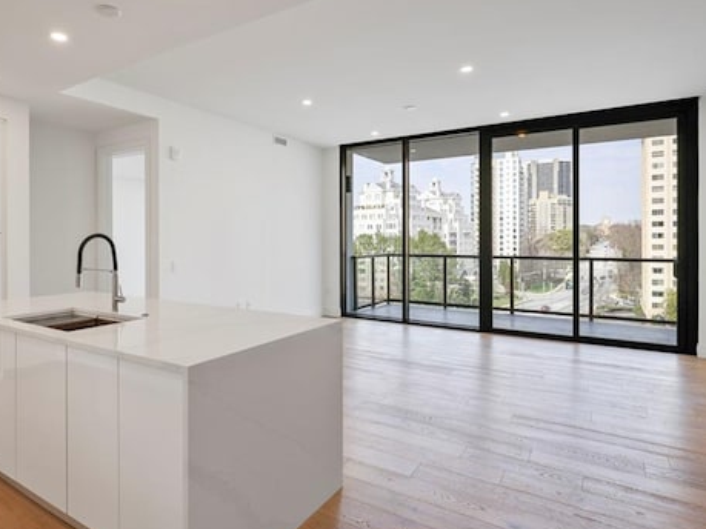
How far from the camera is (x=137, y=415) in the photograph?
1604 millimetres

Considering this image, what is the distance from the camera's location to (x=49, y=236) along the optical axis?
15.8ft

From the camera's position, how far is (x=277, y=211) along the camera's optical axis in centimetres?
662

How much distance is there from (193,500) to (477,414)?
2.42 metres

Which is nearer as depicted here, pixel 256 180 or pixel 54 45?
pixel 54 45

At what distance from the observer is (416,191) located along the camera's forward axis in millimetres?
6984

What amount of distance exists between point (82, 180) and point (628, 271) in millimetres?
6612

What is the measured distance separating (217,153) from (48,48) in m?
2.66

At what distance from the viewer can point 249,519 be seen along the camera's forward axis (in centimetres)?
178

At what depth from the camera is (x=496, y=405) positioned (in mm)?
3673

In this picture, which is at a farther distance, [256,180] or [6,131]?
[256,180]

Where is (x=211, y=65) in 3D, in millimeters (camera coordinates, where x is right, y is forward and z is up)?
(-1230, 3791, 1726)

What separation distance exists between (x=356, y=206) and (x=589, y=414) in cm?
483

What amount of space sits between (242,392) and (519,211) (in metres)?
5.39

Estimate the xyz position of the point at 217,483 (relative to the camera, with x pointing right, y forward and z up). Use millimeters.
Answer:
(-480, 1615, -765)

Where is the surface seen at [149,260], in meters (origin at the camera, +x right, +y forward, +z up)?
(-2.19, 4.76, 0.04)

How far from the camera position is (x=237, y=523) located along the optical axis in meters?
1.72

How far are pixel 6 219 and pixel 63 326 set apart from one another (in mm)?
2185

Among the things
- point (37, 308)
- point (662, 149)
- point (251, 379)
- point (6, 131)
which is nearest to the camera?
point (251, 379)

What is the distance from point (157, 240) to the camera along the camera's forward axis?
15.4 ft

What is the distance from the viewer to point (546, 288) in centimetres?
625

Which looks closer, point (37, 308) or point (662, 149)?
point (37, 308)

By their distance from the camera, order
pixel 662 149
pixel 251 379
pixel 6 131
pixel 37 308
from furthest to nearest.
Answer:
1. pixel 662 149
2. pixel 6 131
3. pixel 37 308
4. pixel 251 379
